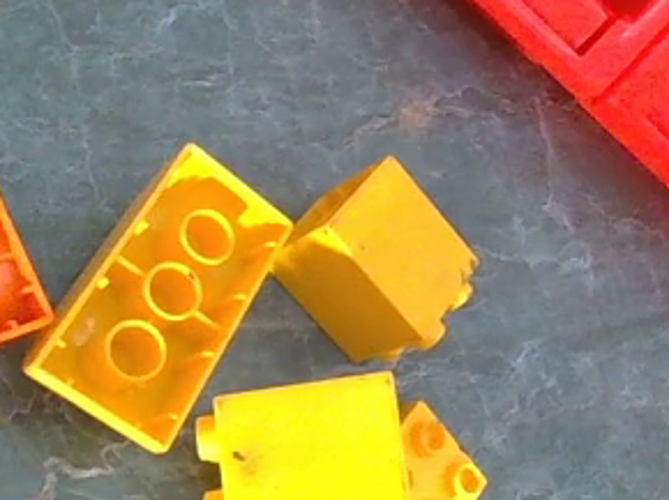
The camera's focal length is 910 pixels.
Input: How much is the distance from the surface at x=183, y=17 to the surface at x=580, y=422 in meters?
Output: 0.175
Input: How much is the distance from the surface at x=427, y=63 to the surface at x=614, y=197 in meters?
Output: 0.094
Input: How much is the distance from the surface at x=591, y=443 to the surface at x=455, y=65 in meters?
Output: 0.135
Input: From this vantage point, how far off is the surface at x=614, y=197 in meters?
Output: 0.337
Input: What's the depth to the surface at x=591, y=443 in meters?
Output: 0.293
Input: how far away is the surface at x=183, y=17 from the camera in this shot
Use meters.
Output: 0.251
